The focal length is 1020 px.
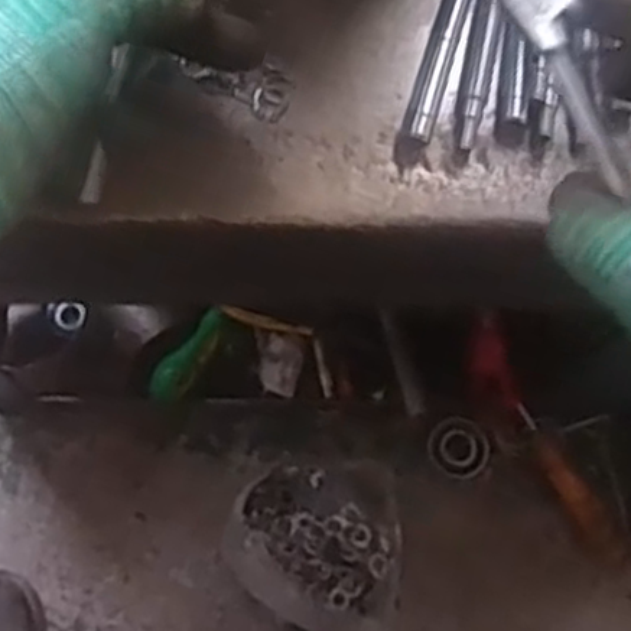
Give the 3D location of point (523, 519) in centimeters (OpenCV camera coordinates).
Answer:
(16.0, 15.4, 83.7)

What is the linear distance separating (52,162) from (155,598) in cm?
54.1

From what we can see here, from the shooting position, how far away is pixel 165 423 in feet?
2.726

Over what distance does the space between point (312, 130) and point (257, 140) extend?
0.079ft

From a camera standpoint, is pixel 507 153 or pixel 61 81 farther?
pixel 507 153

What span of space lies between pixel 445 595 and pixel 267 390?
0.204m

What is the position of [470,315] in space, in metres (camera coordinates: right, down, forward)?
(0.118, -0.003, 0.804)

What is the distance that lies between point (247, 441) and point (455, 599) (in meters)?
0.197

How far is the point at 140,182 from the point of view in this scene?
1.369 feet

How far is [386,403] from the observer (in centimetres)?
82.8

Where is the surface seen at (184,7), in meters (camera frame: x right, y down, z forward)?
(-0.046, -0.107, 0.343)

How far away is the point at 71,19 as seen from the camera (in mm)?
313

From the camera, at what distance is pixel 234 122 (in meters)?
0.426

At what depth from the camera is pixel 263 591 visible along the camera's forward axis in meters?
0.767

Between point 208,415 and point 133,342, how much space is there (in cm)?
9.8

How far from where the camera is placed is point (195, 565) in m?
0.821

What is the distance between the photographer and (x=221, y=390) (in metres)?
0.843

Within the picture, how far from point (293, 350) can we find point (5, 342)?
0.231 metres

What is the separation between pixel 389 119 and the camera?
16.95 inches
